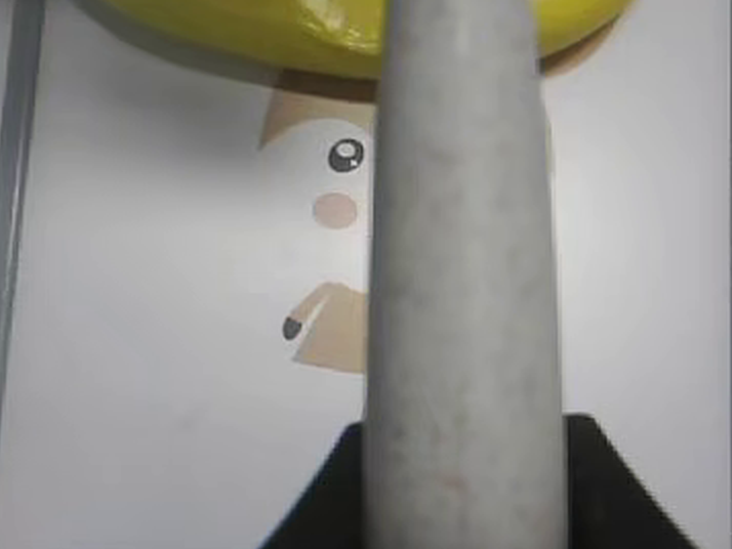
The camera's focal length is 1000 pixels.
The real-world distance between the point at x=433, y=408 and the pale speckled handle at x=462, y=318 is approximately 0.8 cm.
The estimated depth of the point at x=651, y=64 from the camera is 31.2 cm.
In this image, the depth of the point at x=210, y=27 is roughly 28.4 cm.
